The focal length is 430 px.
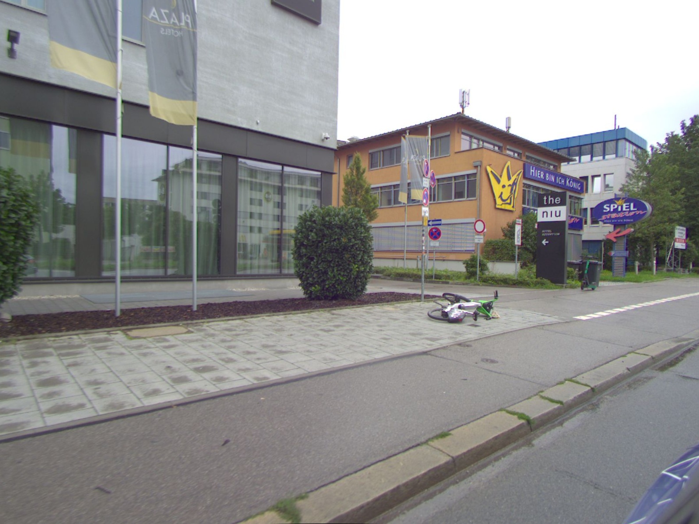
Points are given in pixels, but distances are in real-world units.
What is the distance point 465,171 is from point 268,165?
18.1 metres

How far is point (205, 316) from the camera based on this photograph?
278 inches

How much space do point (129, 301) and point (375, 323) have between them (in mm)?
5620

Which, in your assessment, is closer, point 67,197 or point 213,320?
point 213,320

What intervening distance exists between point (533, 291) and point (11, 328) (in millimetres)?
13818

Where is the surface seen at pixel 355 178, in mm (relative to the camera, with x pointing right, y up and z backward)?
(335, 4495, -24194)

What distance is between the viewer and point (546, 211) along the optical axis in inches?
702

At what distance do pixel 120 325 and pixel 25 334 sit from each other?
1161 mm

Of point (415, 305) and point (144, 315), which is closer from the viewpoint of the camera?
point (144, 315)

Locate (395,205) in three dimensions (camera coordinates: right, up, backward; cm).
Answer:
(352, 422, -3354)

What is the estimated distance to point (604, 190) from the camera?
49.7 m

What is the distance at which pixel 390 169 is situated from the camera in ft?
111

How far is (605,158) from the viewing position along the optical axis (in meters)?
49.6

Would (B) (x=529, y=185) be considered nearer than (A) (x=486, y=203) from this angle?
No

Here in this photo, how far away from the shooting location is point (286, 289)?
43.4ft

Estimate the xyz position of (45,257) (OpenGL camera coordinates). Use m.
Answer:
(-7.29, 0.10, -10.02)

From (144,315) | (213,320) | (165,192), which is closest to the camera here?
(213,320)

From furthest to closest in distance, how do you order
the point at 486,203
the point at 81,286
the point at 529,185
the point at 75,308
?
the point at 529,185 → the point at 486,203 → the point at 81,286 → the point at 75,308

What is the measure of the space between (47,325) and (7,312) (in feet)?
6.86

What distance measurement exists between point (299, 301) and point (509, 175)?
2398 centimetres

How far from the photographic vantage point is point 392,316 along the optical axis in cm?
842

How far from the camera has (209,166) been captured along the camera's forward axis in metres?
13.0

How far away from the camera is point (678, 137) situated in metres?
38.9
